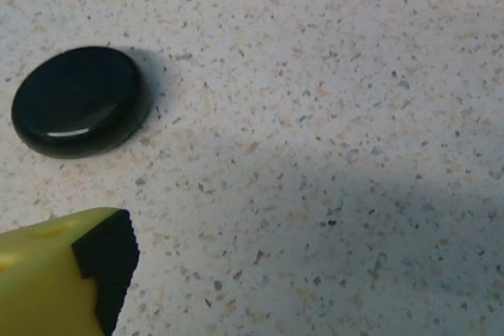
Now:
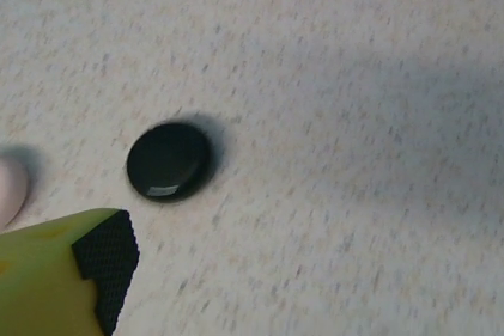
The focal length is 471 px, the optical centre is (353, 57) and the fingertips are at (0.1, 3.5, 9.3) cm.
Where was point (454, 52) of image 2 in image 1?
out of view
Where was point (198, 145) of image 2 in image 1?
[123, 76]
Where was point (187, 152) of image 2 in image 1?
[106, 84]
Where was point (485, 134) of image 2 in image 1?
out of view
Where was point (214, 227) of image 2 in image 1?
[138, 193]
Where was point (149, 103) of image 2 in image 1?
[67, 34]
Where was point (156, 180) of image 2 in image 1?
[54, 121]
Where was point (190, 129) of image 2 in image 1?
[116, 57]
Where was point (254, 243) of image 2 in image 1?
[194, 217]
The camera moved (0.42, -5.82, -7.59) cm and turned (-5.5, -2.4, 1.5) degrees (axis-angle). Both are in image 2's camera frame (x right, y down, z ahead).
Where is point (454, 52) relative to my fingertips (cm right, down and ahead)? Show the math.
Same point in image 1: out of view, so can't triangulate
Depth ≈ 31.8 cm
Right of the camera = (x - centre x) · depth / focal length = (454 - 353) · 31.8 / 471 = 6.8 cm
Down from the camera = (y - centre y) · depth / focal length = (52 - 57) · 31.8 / 471 = -0.3 cm
From the fingertips = (right, down, depth) - fingertips = (6.8, -0.3, 31.8) - (0.1, 3.5, 9.3) = (6.7, -3.8, 22.5) cm
Would the fingertips close on that exact spot? no
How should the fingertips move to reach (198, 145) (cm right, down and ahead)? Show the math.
Same point in image 1: (123, 76)
Lens distortion: small
Without the rotation = (123, 76) rotated by (5.5, 2.4, -1.5) degrees = (147, 36)
Disparity in y = 36 - 145 = -109 px
Pixels from centre = 36 - 57 = -21 px
Depth = (focal length · move down - pixels from centre · move ahead) / disparity = (471 · (-5.82) - (-21) · (-7.59)) / (-109) = (-2741.22 - 159.39) / (-109) = -2900.61 / (-109) = 26.6 cm
Right of the camera = (x - centre x) · depth / focal length = (198 - 353) · 26.6 / 471 = -8.8 cm
Down from the camera = (y - centre y) · depth / focal length = (145 - 57) · 26.6 / 471 = 5.0 cm
From the fingertips = (right, down, depth) - fingertips = (-8.8, 5.0, 26.6) - (0.1, 3.5, 9.3) = (-8.9, 1.5, 17.3) cm
Would the fingertips close on that exact spot? no
